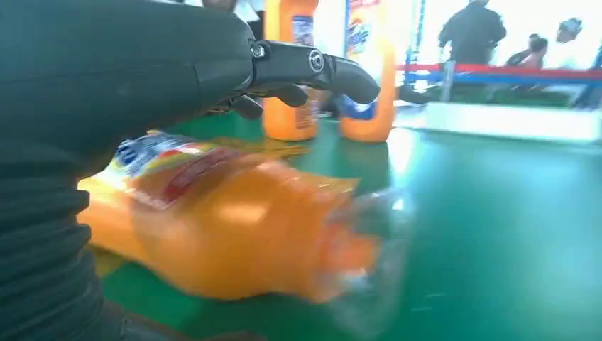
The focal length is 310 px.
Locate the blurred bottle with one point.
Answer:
(235, 227)

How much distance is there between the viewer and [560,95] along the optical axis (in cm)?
166.7

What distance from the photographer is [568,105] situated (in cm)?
161.4
